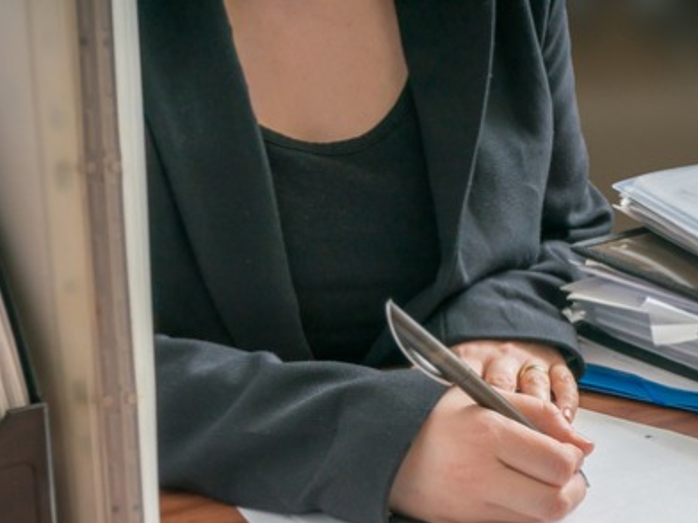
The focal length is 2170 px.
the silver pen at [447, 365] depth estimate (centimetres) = 107
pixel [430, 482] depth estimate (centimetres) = 109
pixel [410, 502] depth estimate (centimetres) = 110
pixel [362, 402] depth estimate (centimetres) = 113
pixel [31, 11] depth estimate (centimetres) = 84
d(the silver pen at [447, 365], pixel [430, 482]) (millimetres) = 63
